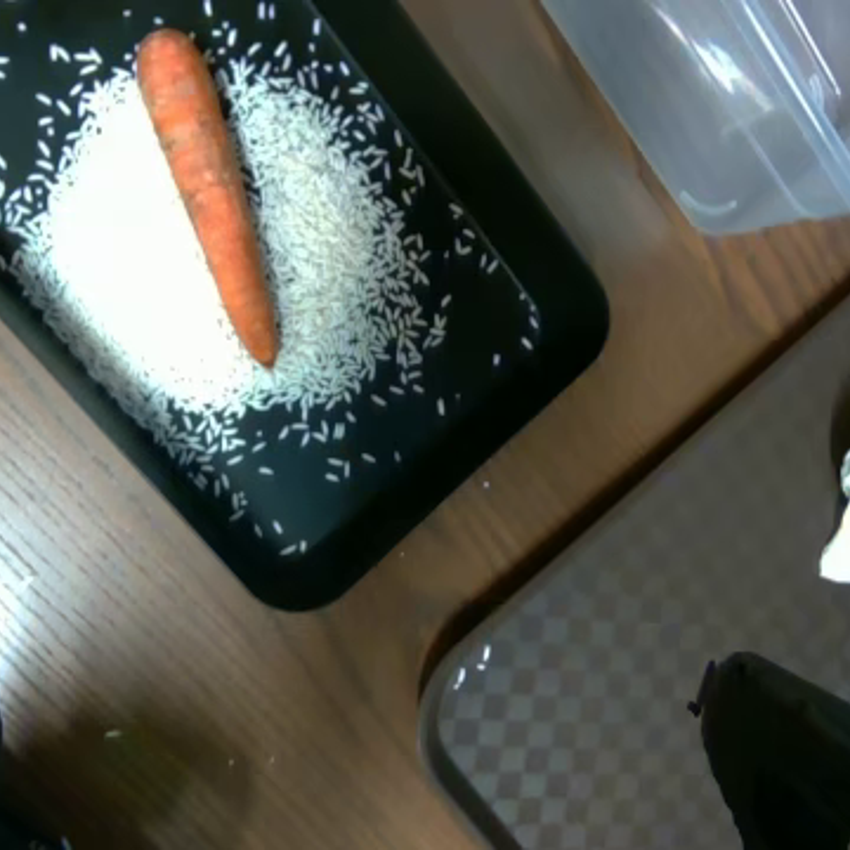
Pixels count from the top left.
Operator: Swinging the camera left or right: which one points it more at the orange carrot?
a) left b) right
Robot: a
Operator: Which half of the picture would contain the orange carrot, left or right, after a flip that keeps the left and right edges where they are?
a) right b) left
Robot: b
